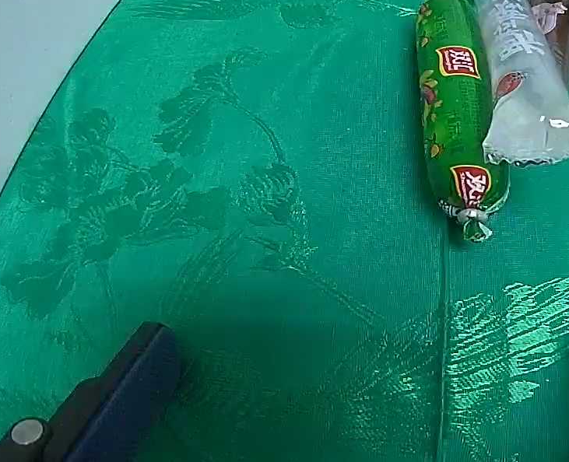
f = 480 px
Prompt: Using depth, how far is the surface at (417, 332) from the surface at (418, 377) (inches)?
Response: 0.5

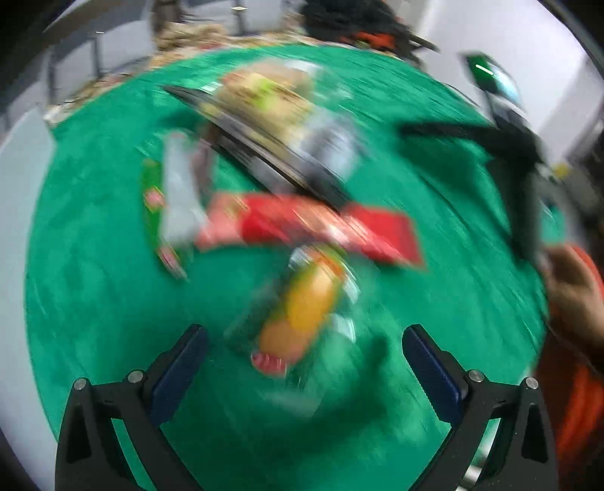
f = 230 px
Prompt: Using depth, how far is the surface at (426, 379) from the surface at (378, 290) (inches)?
Response: 2.9

